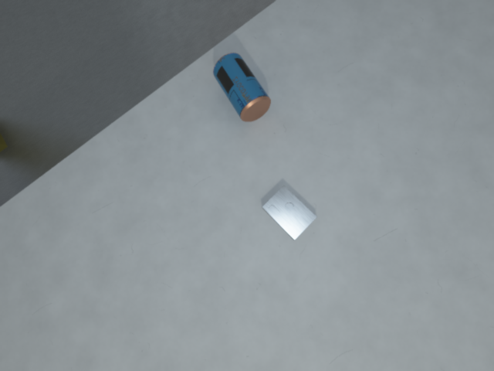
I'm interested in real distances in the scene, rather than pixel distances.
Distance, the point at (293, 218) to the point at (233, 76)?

around 28.0 cm

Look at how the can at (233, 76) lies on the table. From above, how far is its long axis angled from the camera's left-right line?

around 61 degrees

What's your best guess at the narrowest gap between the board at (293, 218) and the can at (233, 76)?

around 14.5 cm

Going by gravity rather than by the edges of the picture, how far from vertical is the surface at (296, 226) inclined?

around 90 degrees

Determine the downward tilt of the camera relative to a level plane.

around 73 degrees

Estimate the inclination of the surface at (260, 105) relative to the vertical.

around 0 degrees

